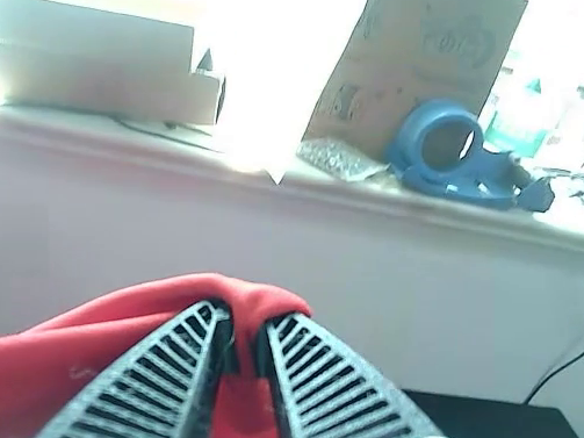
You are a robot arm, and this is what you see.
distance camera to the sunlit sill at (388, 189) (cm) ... 53
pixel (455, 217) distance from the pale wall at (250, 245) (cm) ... 21
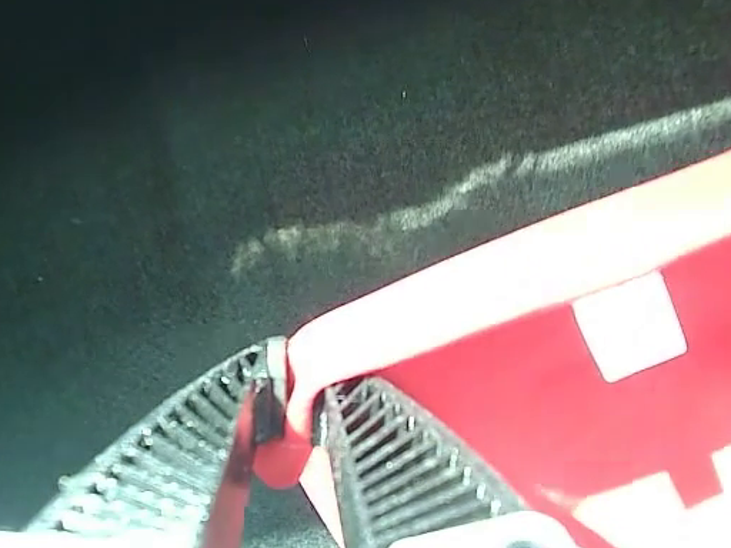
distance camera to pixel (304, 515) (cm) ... 23
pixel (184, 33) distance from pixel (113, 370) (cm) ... 13
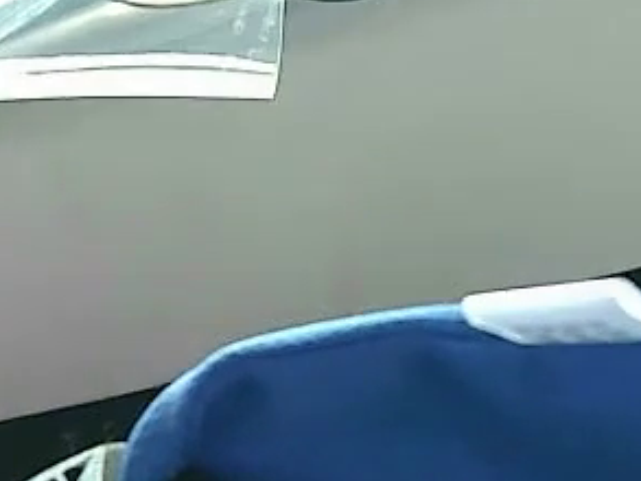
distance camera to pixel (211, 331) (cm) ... 70
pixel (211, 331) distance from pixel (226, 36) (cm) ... 24
